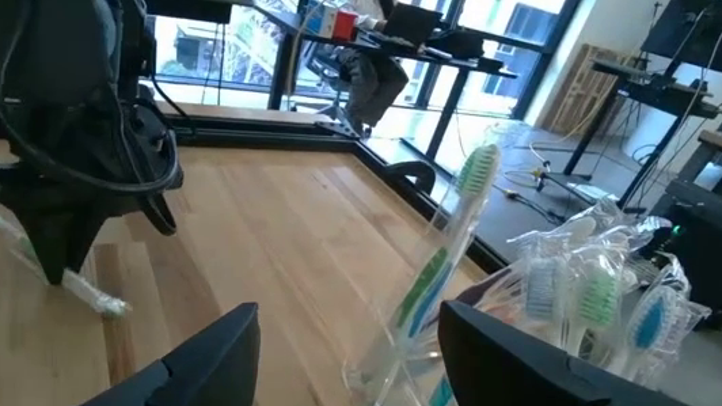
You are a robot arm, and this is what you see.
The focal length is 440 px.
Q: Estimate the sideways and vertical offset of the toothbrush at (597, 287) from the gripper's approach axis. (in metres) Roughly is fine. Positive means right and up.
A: [0.11, -0.03]
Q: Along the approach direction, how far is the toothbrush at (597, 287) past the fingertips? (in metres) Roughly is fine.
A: 0.08
